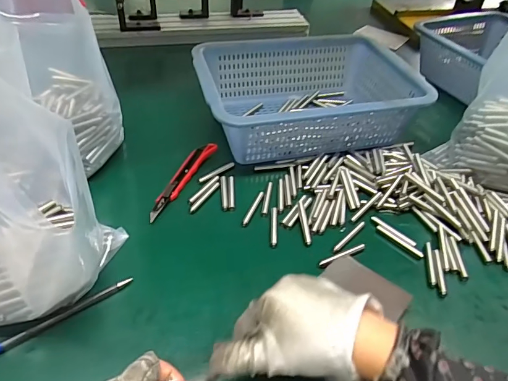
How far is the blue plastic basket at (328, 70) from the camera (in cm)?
62.1
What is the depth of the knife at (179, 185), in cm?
52.5
